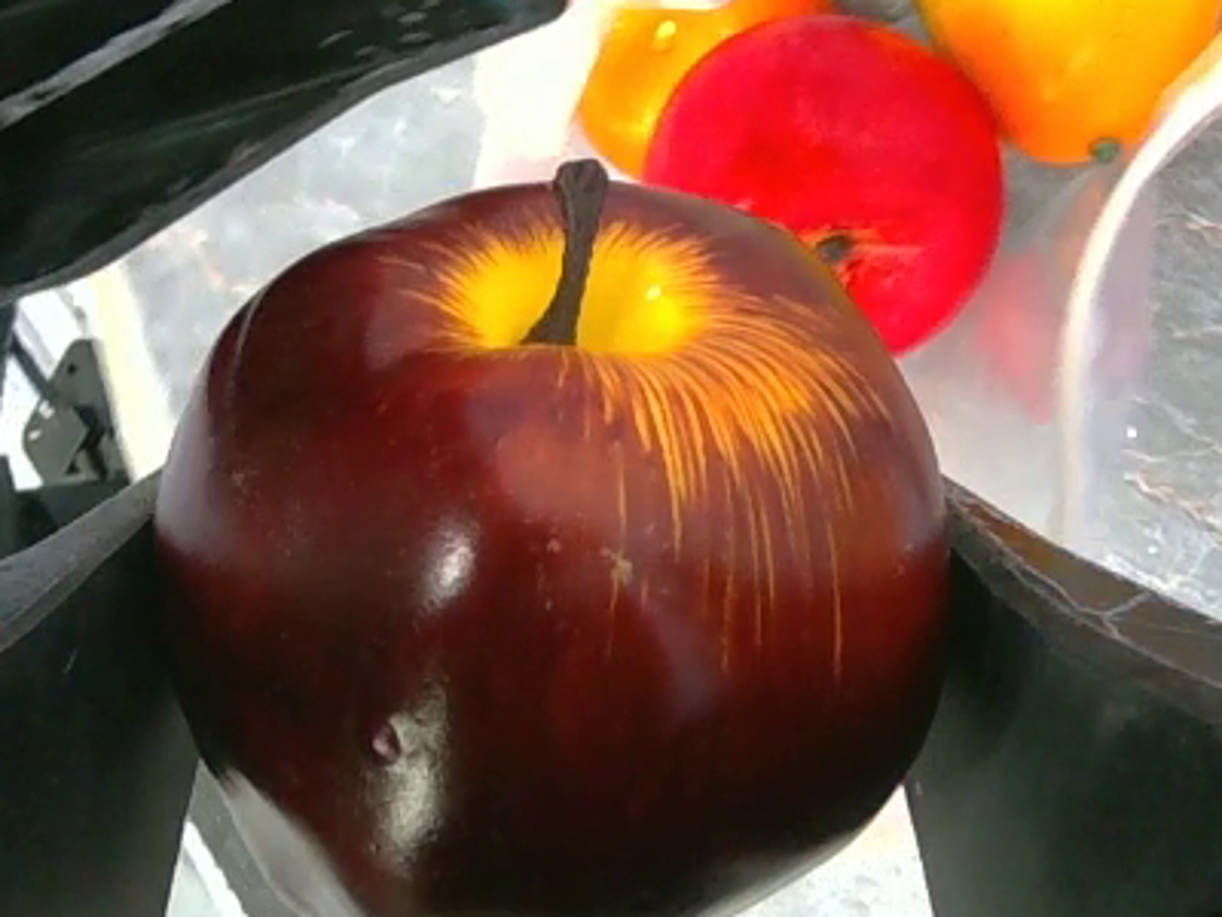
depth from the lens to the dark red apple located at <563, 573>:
9 centimeters
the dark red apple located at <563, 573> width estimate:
7 centimeters
